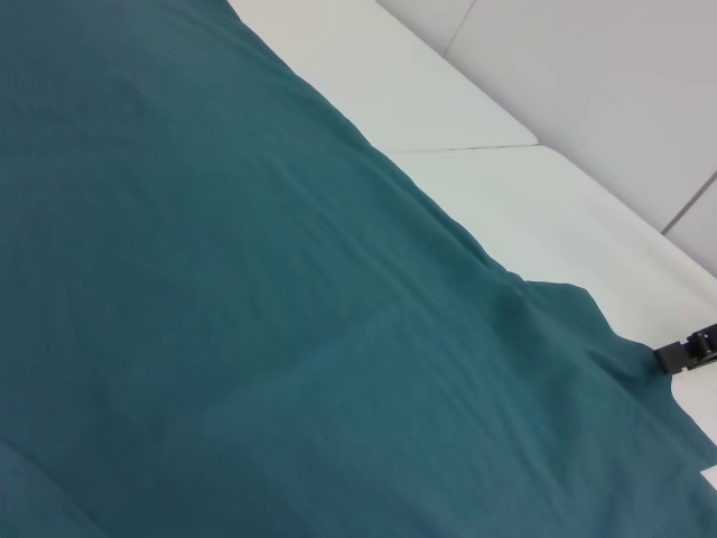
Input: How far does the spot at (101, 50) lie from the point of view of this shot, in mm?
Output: 505 mm
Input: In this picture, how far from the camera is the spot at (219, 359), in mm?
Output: 334 mm
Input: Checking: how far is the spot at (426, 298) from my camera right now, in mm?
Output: 459 mm
